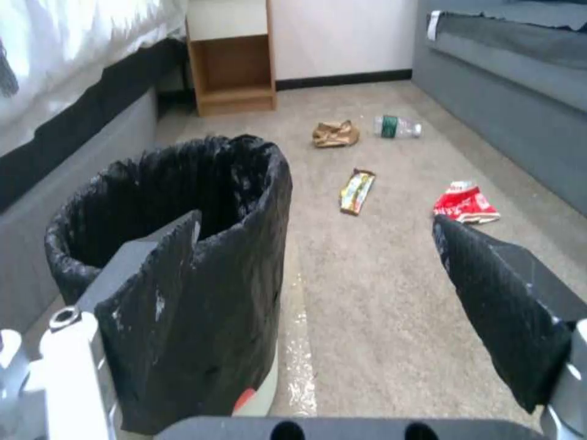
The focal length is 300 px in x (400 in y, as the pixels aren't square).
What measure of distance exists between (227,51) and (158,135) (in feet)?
1.767

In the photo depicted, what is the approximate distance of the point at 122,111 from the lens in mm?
917

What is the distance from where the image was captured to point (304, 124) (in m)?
1.328

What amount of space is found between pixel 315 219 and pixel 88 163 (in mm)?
564

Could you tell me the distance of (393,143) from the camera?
44.27 inches

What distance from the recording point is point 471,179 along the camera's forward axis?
0.894 m

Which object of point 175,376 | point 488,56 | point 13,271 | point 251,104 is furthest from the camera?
point 251,104

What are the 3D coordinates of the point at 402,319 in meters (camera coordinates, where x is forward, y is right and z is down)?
(0.554, 0.200, 0.138)

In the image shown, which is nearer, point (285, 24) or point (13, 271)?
point (13, 271)

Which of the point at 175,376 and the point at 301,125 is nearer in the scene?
the point at 175,376

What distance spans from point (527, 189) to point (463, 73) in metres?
0.492

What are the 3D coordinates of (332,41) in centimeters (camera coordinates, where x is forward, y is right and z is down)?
(168.2, 21.1, -76.3)

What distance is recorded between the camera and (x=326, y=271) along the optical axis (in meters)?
0.658

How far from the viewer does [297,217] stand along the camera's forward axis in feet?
2.671

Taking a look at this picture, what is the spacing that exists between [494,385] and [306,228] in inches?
18.15

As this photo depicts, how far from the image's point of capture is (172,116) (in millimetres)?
1530

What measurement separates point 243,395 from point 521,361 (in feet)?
1.048

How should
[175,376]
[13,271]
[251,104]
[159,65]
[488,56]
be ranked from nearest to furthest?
[175,376]
[13,271]
[488,56]
[159,65]
[251,104]

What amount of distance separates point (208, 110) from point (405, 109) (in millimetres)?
956

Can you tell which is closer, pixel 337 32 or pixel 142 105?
pixel 142 105

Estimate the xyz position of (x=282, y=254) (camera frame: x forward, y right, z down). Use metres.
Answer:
(0.380, -0.016, 0.032)

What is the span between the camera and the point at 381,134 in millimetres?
1163

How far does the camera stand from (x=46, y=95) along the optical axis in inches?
22.05
